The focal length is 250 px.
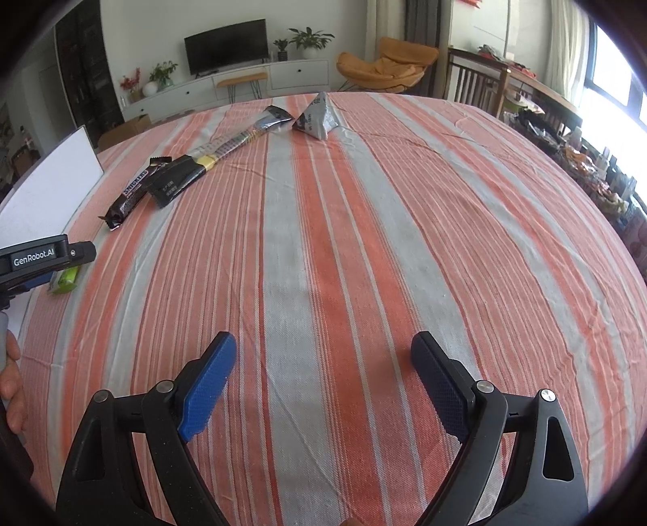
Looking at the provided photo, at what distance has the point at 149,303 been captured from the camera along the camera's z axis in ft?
0.445

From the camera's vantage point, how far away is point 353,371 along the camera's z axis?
11.1 cm

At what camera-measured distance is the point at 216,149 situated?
0.770 ft

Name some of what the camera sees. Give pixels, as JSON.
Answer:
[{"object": "cluttered sideboard", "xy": [566, 134]}]

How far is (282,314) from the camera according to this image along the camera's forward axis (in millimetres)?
131

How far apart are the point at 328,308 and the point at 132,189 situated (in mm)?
236

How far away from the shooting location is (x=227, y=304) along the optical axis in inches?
5.34

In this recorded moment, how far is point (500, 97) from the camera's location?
1.060m

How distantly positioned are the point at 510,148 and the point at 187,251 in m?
0.468

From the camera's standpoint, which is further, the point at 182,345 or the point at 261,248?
the point at 261,248

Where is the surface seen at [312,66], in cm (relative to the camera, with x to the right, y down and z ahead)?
(-7.4, -205.6, 194.1)

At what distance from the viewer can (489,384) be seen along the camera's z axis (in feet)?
0.211

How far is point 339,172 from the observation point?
214 mm

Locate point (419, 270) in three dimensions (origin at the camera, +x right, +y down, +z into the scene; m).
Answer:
(0.061, 0.002, 0.146)

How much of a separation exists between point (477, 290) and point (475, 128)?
0.359 meters

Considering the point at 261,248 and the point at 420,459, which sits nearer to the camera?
the point at 420,459

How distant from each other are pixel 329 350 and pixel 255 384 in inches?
1.59

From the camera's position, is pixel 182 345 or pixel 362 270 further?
pixel 362 270
